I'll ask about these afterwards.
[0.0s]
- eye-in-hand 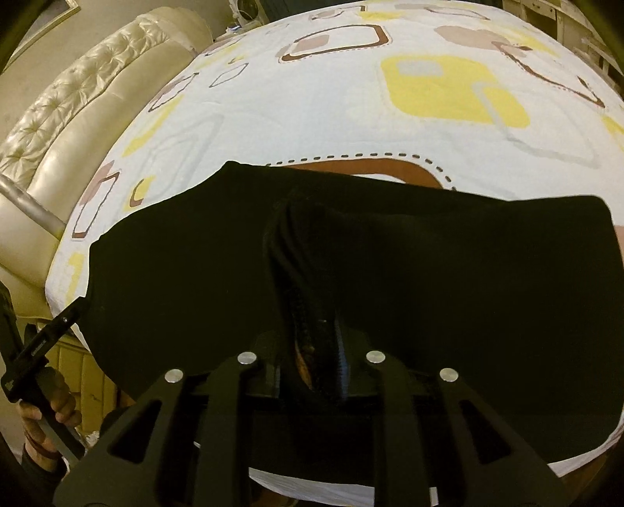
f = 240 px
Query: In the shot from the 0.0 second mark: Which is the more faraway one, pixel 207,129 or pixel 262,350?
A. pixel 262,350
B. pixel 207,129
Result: B
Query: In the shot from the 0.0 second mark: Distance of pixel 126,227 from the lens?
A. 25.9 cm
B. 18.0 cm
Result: A
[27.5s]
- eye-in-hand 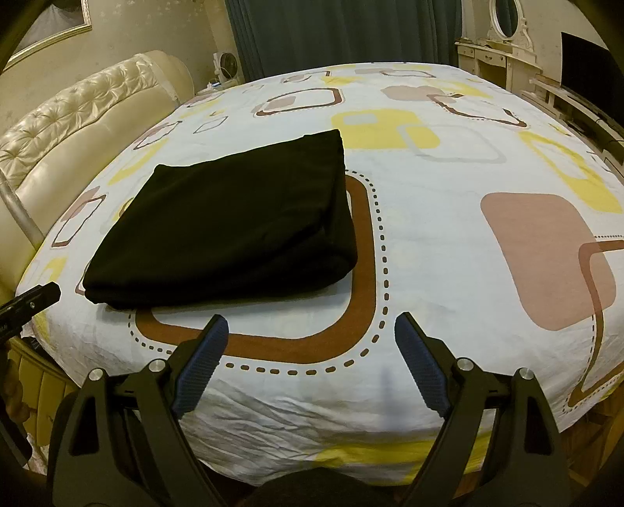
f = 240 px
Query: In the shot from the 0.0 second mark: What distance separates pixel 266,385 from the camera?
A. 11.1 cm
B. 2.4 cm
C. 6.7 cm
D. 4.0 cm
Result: C
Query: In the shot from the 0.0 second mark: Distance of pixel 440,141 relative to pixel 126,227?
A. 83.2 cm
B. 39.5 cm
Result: B
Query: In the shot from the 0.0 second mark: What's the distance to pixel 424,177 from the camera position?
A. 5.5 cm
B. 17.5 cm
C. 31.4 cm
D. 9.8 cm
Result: B
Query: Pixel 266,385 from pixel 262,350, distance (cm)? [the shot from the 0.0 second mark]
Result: 1.9 cm
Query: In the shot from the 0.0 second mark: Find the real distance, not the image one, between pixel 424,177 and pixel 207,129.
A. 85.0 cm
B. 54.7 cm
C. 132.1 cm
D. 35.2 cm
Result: D
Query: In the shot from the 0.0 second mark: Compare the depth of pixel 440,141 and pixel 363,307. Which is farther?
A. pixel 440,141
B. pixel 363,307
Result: A
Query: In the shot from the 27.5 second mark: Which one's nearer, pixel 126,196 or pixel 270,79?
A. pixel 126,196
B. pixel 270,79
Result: A
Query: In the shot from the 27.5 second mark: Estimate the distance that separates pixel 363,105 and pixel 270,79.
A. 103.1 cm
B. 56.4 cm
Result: A
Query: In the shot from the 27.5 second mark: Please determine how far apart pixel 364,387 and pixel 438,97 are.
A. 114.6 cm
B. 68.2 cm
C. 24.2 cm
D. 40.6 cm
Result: B
